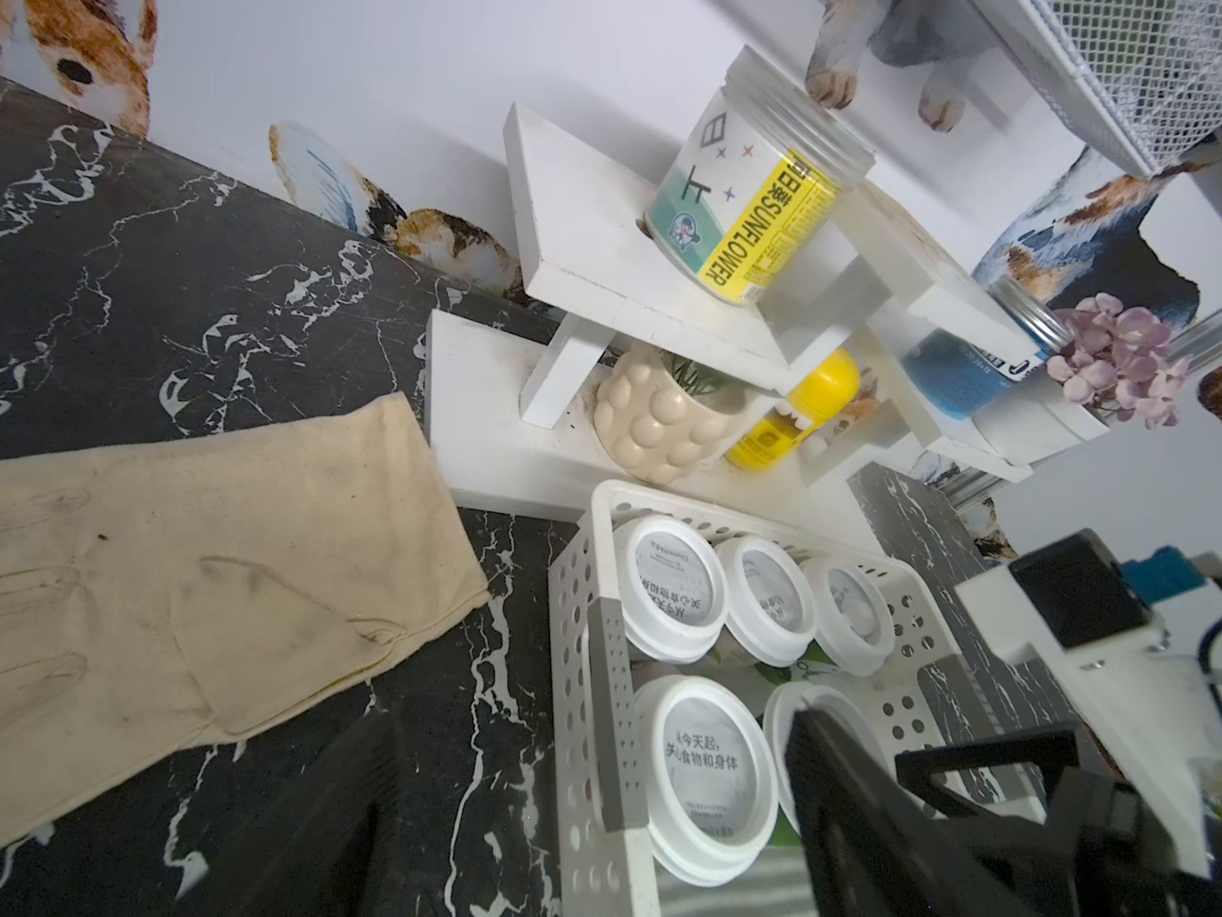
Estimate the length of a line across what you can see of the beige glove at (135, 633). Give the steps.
Real size ≈ 12.4 cm
Edges: (52, 455), (188, 746)
Apparent size = √((188 - 52)² + (746 - 455)²) = 321 px
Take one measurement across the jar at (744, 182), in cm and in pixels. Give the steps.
Real size ≈ 7.5 cm
Edges: (689, 137), (809, 235)
Apparent size = √((809 - 689)² + (235 - 137)²) = 155 px
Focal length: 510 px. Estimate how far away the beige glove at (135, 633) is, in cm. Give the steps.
Distance from the camera = focal length × real size / apparent size = 510 × 12.4 / 321 = 19.7 cm
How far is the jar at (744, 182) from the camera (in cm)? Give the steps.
Distance from the camera = focal length × real size / apparent size = 510 × 7.5 / 155 = 24.7 cm
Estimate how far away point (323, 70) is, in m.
0.351
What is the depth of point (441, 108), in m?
0.374
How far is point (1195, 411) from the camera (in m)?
0.604
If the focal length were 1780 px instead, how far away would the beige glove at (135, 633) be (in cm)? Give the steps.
Distance from the camera = focal length × real size / apparent size = 1780 × 12.4 / 321 = 68.8 cm
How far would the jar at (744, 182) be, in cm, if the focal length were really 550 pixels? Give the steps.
Distance from the camera = focal length × real size / apparent size = 550 × 7.5 / 155 = 26.6 cm
